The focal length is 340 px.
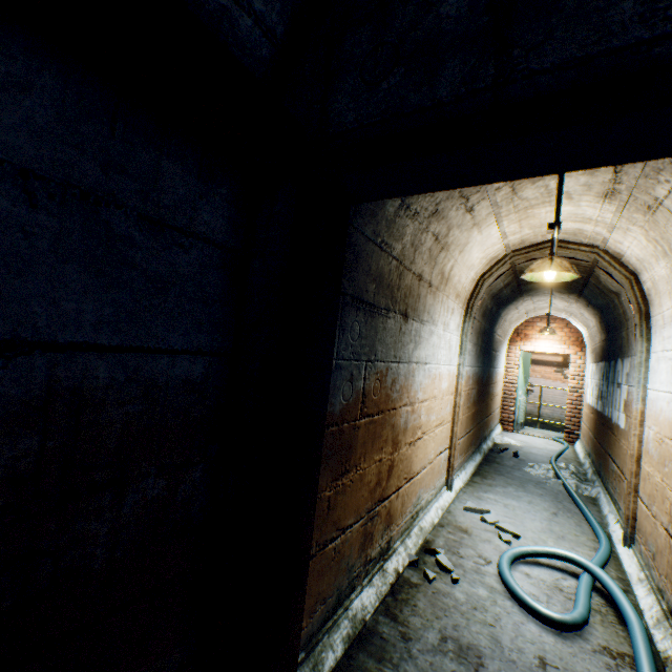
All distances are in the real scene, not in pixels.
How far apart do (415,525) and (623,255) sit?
10.5 ft

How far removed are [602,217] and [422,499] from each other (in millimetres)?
2954

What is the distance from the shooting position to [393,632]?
2.01 m

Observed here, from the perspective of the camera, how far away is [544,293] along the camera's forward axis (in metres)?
6.13

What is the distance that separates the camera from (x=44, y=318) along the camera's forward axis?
696 mm

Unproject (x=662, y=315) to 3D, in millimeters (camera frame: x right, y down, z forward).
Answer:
(2761, -173, 2846)

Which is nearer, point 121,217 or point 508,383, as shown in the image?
point 121,217

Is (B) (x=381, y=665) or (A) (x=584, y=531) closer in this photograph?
(B) (x=381, y=665)

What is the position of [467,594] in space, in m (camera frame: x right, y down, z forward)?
(0.95, 1.86, 2.41)

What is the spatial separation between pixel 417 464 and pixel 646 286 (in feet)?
8.78

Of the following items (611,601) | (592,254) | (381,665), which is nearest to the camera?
(381,665)

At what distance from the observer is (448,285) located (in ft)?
10.7

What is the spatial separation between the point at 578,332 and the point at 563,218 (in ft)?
20.4

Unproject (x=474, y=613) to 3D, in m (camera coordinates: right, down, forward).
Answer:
(0.92, 1.85, 2.24)

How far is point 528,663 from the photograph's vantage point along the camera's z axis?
1.91 meters

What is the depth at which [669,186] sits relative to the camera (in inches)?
79.4

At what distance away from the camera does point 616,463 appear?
13.1ft

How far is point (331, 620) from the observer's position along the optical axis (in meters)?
1.84

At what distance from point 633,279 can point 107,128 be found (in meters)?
4.20

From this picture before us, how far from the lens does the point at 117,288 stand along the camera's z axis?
81cm

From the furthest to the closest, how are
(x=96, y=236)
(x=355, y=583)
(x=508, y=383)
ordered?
(x=508, y=383) → (x=355, y=583) → (x=96, y=236)

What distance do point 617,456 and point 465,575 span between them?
2735 mm

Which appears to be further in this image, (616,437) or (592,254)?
(616,437)
